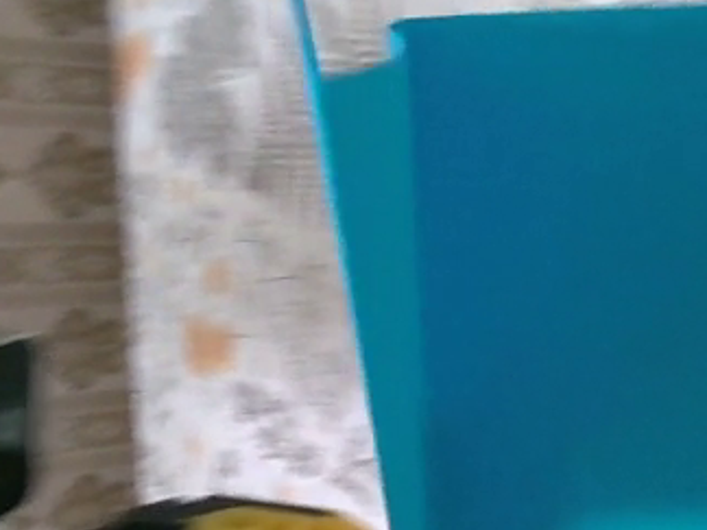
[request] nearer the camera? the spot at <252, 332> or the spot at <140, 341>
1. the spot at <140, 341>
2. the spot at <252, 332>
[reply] 2
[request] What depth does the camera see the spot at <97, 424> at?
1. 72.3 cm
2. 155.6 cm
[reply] 1
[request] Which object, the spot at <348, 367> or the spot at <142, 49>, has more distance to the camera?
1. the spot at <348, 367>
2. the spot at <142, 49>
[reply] 2
